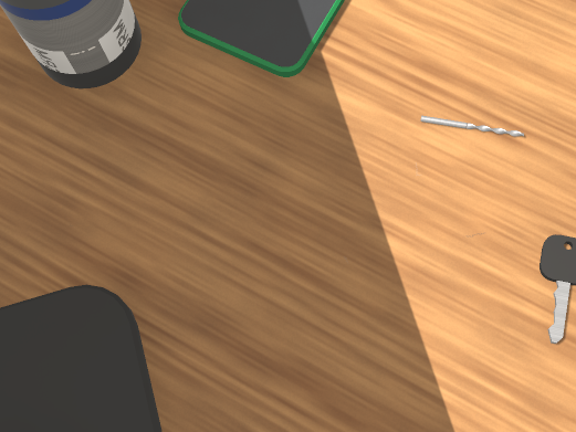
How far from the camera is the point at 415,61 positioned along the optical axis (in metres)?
0.439

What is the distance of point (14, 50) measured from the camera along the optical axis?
46.0 cm

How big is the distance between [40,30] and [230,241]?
131mm

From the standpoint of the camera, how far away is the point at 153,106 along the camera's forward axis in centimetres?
44.1

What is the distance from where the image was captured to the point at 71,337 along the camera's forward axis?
0.390 meters

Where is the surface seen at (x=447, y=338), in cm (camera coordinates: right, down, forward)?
(7.2, 5.5, 38.6)

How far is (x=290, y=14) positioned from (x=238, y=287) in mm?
146

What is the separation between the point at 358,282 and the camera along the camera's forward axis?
0.399 m

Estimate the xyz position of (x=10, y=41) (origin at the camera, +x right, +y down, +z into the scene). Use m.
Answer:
(-0.147, -0.093, 0.463)

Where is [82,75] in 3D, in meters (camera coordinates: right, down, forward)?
(-0.103, -0.071, 0.436)

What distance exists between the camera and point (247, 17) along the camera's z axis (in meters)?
0.447

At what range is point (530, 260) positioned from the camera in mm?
396

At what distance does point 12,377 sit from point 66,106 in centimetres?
14.2

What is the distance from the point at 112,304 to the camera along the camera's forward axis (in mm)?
394

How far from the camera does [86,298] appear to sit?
0.396 m
